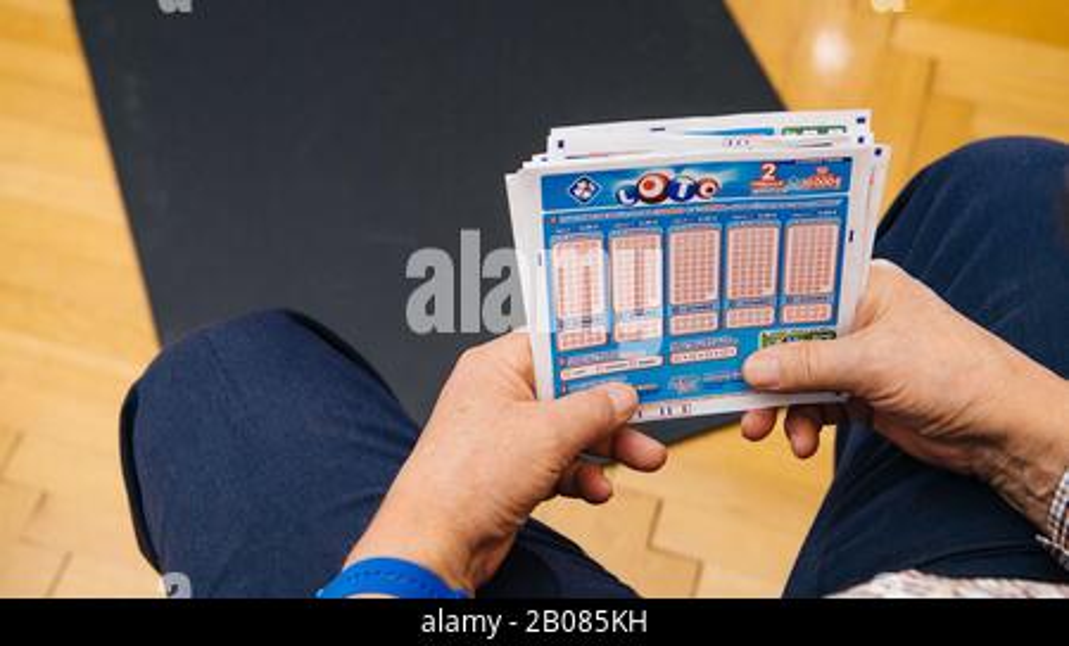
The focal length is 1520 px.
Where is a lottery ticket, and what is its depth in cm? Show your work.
Position in the image: (692, 252)
Edges: (526, 305), (882, 186)
Apparent size = √((882 − 526)² + (305 − 186)²) = 375 px
Actual size ≈ 17.5 cm
Distance = focal length × actual size / apparent size = 1520 × 17.5 / 375 = 70.9 cm
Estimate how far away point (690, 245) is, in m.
0.71
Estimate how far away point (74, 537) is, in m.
0.98
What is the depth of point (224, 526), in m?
0.72
